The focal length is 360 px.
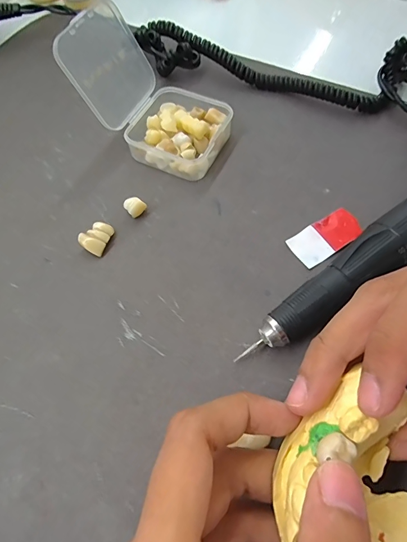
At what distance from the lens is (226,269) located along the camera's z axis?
0.191 metres

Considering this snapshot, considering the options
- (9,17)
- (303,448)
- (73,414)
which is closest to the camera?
(303,448)

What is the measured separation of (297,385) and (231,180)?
0.448 ft

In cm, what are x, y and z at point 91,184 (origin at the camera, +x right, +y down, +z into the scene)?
(-7.0, -5.4, 22.2)

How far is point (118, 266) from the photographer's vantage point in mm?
193

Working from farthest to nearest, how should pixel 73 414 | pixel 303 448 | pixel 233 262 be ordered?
pixel 233 262 → pixel 73 414 → pixel 303 448

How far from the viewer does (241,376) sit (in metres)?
0.163

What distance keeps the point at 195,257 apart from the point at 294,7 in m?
0.326

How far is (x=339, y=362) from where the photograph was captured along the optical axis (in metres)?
0.117

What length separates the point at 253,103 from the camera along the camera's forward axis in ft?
0.819

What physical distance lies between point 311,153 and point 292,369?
5.52 inches

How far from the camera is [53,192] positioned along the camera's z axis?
0.717ft

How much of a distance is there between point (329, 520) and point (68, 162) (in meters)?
0.228

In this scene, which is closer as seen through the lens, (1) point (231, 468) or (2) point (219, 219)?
(1) point (231, 468)

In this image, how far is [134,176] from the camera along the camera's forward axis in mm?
224

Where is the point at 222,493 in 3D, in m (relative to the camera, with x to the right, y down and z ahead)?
(0.006, 0.073, 0.118)

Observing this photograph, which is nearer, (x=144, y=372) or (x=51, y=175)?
(x=144, y=372)

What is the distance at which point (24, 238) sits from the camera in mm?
199

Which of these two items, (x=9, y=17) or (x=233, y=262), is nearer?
(x=233, y=262)

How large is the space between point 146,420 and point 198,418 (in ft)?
0.192

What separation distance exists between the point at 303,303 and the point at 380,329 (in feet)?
0.191

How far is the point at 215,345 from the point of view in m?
0.170

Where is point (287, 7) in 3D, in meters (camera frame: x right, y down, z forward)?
(0.087, -0.274, 0.365)
